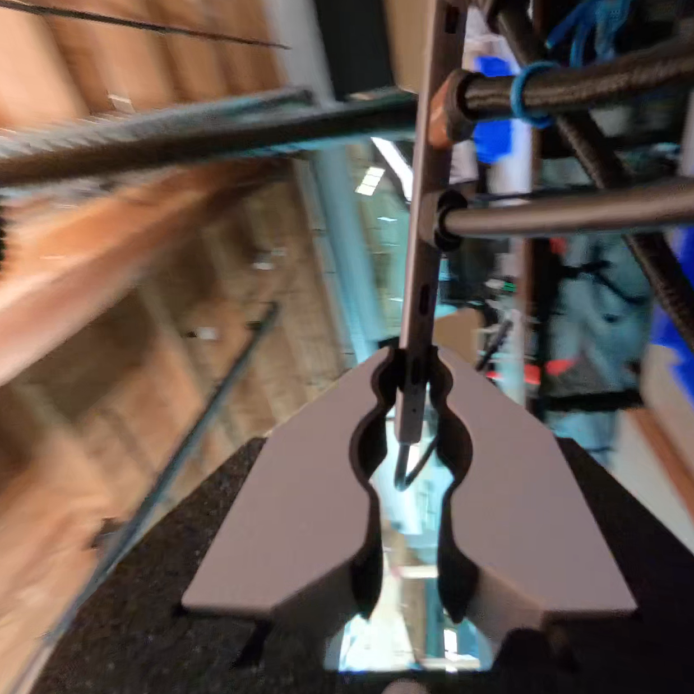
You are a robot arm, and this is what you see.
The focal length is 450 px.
For pixel (x=89, y=535) versus pixel (x=226, y=245), closer to the camera is pixel (x=89, y=535).
Of the pair pixel (x=651, y=297) and pixel (x=7, y=410), the one farther out is pixel (x=7, y=410).
Measured from the camera, the farther of pixel (x=198, y=177) and pixel (x=495, y=522) is pixel (x=198, y=177).
